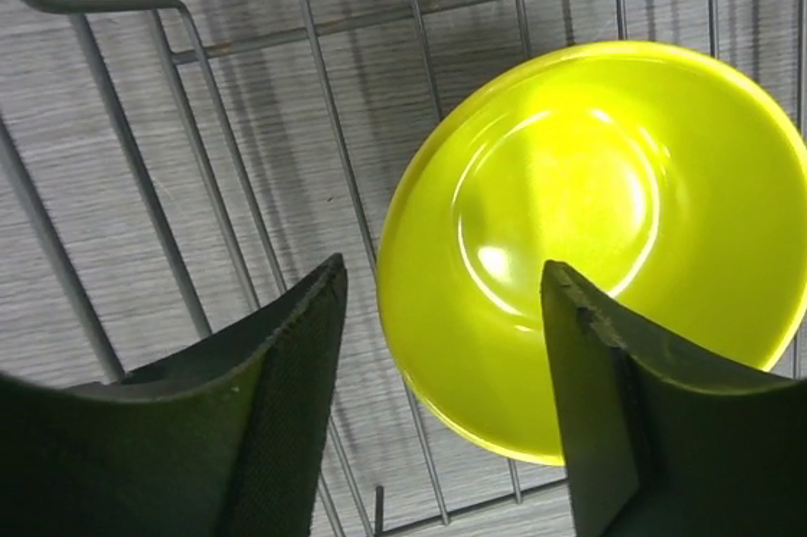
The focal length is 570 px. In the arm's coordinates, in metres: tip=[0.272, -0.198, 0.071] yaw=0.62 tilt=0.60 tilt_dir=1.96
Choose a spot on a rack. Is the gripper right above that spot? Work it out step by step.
Rack: pixel (414, 10)
Spot straight below the gripper: (441, 246)
Gap right in the image ≈ -0.003 m
Gap up in the image ≈ 0.066 m
Image right, in the arm's axes = (cos(yaw), sin(yaw)) = (cos(0.62), sin(0.62)) = (0.814, 0.581)
Image up, in the arm's axes = (-sin(yaw), cos(yaw)) = (-0.581, 0.814)
Move = gap right · image right + gap up · image up = -0.003 · (0.814, 0.581) + 0.066 · (-0.581, 0.814) = (-0.041, 0.052) m
Target = tip + move = (0.272, -0.198) + (-0.041, 0.052) = (0.231, -0.146) m
Length of the move = √((-0.041)² + 0.052²) = 0.066 m
Lined up (within 0.02 m)? 0.066 ≥ 0.02, so no
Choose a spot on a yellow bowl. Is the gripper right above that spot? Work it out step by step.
Yellow bowl: pixel (636, 161)
Spot straight below the gripper: (441, 246)
Gap right in the image ≈ 0.063 m
Gap up in the image ≈ 0.021 m
Image right, in the arm's axes = (cos(yaw), sin(yaw)) = (cos(0.62), sin(0.62)) = (0.814, 0.581)
Image up, in the arm's axes = (-sin(yaw), cos(yaw)) = (-0.581, 0.814)
Move = gap right · image right + gap up · image up = 0.063 · (0.814, 0.581) + 0.021 · (-0.581, 0.814) = (0.039, 0.054) m
Target = tip + move = (0.272, -0.198) + (0.039, 0.054) = (0.311, -0.144) m
Length of the move = √(0.039² + 0.054²) = 0.067 m
Lined up (within 0.02 m)? 0.067 ≥ 0.02, so no
